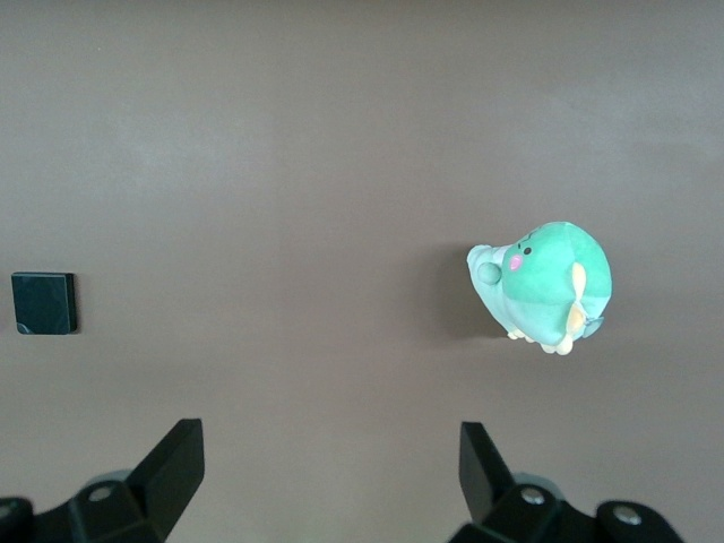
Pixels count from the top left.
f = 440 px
Prompt: Check whether the width of the phone seen at (44, 303) is under 20 centimetres. Return JSON.
Response: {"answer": true}

